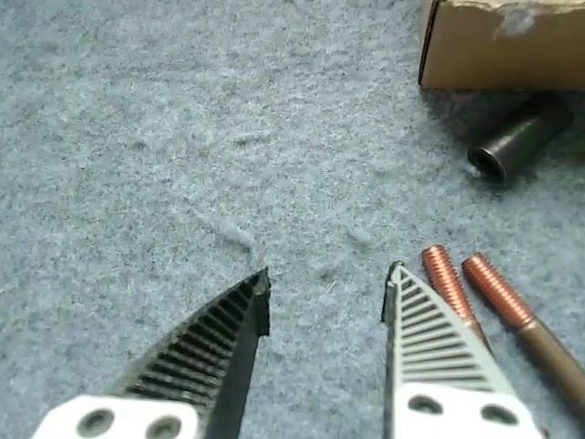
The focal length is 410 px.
Operator: How much distance lies between the surface at 365,334 and the surface at 423,156, point to point?
Robot: 75 millimetres
Operator: Which is nearer in depth, the surface at 365,334 or the surface at 253,324?
Robot: The surface at 253,324
Operator: What's the range from the camera to the surface at 214,144?
Robot: 190 millimetres
Operator: Would you say the surface at 423,156 lies more than 200 millimetres from where the camera is? Return a boolean.
Robot: False
Operator: I need the depth offset of the surface at 383,51 relative to the surface at 505,294, please.
Robot: 43 millimetres
Operator: Give me the depth of the surface at 526,282.
Robot: 150 millimetres
Operator: What distance separates the surface at 383,51 from the surface at 505,294?
Robot: 115 millimetres
